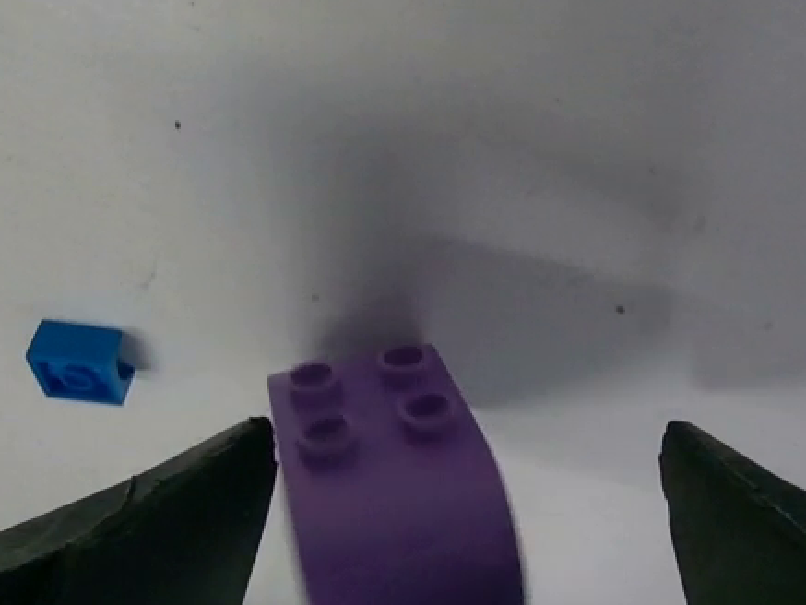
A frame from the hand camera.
If the image is revealed gradually from the bottom up, which of the purple block at pixel x=395, y=487 or the tiny blue lego at pixel x=76, y=362 appears last?
the tiny blue lego
If this photo were rotated a quarter turn counterclockwise, would the tiny blue lego at pixel x=76, y=362 end up above or below the purple block at pixel x=395, y=487?
below
Scanning the photo bottom row first and moving up, which gets encountered later, the purple block at pixel x=395, y=487 or the tiny blue lego at pixel x=76, y=362?
the tiny blue lego
From the wrist camera's view, if the gripper slides left, is it moving away from or toward the tiny blue lego at pixel x=76, y=362?
toward
